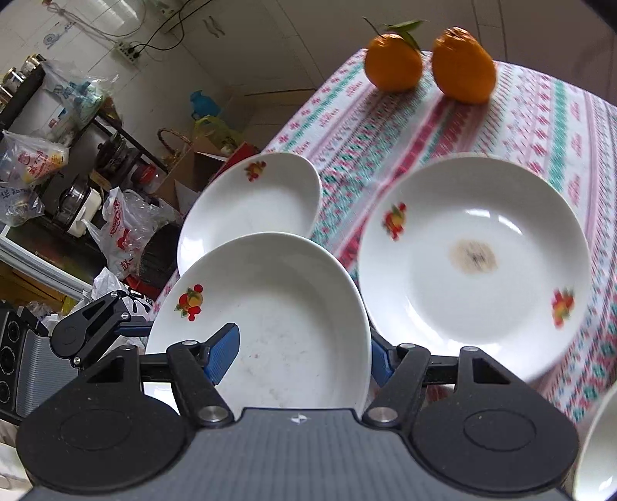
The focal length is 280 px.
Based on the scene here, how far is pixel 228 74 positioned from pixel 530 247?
1811mm

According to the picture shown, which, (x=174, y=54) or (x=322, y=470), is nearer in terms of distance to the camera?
(x=322, y=470)

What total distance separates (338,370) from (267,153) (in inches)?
10.48

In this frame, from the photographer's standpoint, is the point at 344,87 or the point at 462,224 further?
the point at 344,87

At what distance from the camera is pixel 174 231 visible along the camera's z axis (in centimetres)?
97.2

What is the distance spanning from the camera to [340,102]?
0.355m

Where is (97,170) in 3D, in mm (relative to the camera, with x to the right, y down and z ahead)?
(-1057, -495, 1179)

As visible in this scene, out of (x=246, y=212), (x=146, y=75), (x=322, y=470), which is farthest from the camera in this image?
(x=146, y=75)

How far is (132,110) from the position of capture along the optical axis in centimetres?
128.5

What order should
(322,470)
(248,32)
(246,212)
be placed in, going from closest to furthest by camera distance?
(322,470) < (246,212) < (248,32)

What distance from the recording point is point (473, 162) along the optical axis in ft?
0.643

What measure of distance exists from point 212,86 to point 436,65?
5.768 feet

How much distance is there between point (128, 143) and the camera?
1.267m

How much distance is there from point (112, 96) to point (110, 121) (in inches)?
4.96

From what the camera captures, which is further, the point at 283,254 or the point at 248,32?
the point at 248,32

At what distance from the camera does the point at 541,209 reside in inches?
6.40

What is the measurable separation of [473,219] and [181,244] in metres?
0.303

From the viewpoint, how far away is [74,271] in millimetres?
1054

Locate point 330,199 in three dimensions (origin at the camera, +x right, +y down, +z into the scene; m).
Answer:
(0.033, -0.067, 0.289)

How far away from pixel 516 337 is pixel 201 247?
325 millimetres

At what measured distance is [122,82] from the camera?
1158mm

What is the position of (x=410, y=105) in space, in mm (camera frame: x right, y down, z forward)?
(138, -196, 296)

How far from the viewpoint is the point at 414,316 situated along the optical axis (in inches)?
7.88
